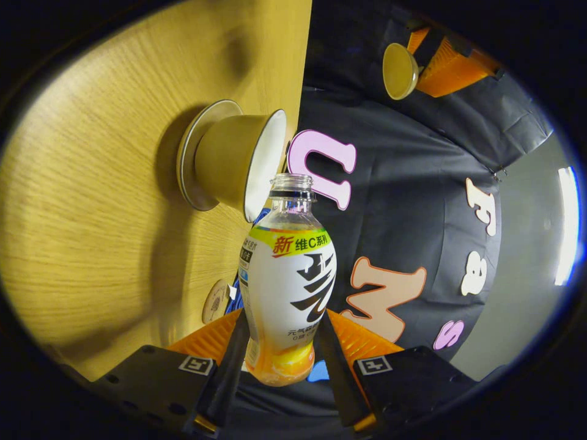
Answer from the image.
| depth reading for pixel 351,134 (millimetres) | 684 |
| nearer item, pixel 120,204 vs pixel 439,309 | pixel 120,204 |
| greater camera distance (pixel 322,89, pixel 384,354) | pixel 322,89 |
